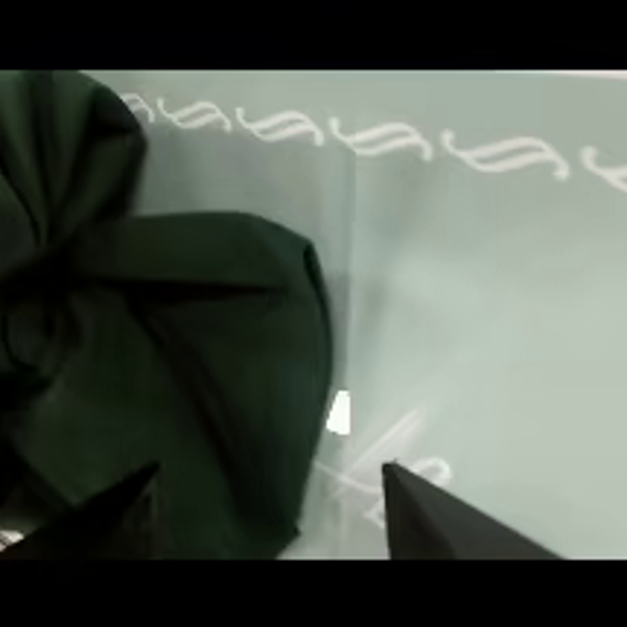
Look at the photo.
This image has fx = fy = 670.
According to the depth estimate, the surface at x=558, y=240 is 0.19 m from the camera.
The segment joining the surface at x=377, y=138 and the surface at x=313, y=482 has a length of 0.14 m.
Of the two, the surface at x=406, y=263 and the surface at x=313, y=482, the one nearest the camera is the surface at x=406, y=263.
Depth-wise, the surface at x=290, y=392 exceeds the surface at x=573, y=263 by 0.07 m.
